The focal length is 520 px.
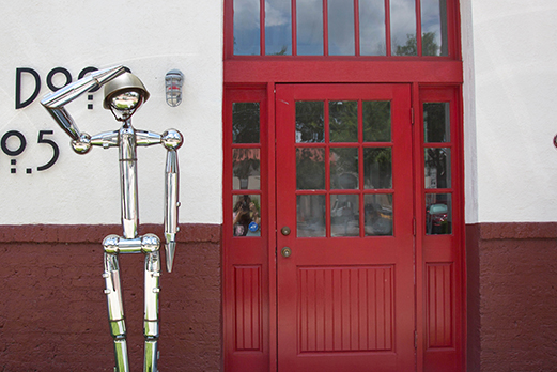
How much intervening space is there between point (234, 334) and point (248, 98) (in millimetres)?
1777

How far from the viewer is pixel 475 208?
3.74 meters

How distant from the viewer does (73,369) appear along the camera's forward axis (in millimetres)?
3578

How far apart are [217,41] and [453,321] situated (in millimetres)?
2712

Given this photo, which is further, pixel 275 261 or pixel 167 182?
pixel 275 261

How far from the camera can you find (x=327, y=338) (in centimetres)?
390

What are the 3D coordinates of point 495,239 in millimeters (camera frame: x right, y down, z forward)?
(1529, 380, 3714)

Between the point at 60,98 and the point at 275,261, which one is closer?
the point at 60,98

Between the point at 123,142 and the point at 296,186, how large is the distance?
147 centimetres

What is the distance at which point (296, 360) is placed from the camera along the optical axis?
153 inches

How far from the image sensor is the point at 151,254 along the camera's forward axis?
290 cm

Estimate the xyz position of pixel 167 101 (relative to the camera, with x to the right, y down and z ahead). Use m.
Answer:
(-0.76, -0.58, 3.56)

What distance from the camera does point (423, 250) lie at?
13.0ft

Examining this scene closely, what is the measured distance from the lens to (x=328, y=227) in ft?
12.9

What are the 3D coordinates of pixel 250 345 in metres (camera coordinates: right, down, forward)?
(-0.21, 1.20, 3.93)

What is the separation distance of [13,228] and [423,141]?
10.00 ft

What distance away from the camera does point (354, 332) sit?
12.8 feet

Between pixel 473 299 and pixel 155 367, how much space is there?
2.27 meters

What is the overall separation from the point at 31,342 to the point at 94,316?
0.47 meters

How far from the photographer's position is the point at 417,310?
3.92 metres

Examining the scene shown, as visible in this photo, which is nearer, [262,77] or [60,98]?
[60,98]
